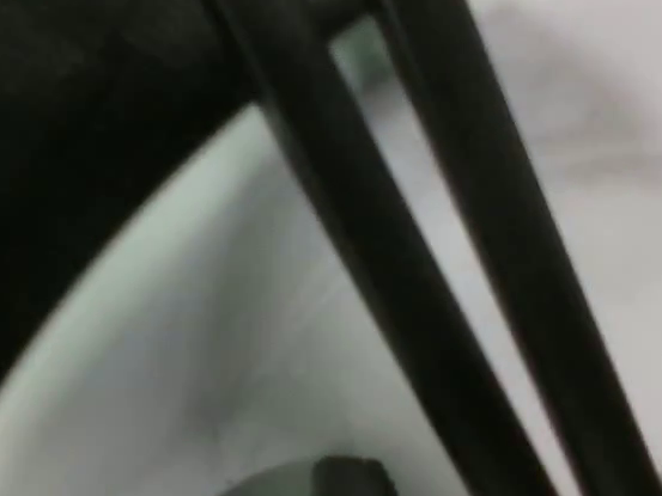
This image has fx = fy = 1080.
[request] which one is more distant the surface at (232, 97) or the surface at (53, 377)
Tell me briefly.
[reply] The surface at (232, 97) is deeper.
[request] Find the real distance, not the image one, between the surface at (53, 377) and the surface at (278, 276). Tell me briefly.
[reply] They're about 2.5 centimetres apart.
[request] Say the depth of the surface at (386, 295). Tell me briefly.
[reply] Roughly 8.3 centimetres from the viewpoint.
